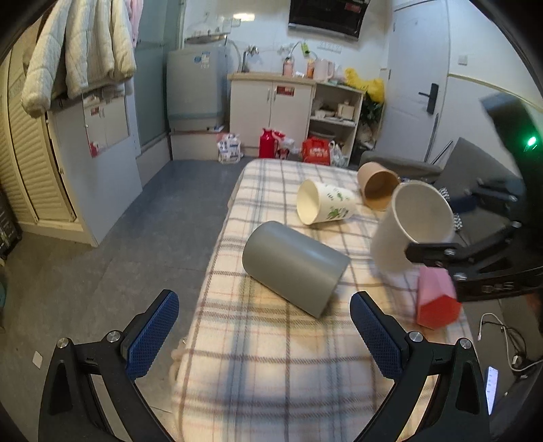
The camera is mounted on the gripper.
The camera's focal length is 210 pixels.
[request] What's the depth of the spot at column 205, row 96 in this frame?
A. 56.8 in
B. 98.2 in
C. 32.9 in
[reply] A
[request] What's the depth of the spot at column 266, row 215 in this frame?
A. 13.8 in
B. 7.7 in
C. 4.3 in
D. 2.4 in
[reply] A
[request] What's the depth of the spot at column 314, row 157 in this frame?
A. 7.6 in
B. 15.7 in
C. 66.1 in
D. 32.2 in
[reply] C
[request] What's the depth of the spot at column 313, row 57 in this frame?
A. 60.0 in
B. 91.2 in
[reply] A
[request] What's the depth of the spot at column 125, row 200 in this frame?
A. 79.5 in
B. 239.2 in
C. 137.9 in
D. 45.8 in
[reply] D
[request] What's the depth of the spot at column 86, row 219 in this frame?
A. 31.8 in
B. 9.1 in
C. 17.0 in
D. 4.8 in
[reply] A
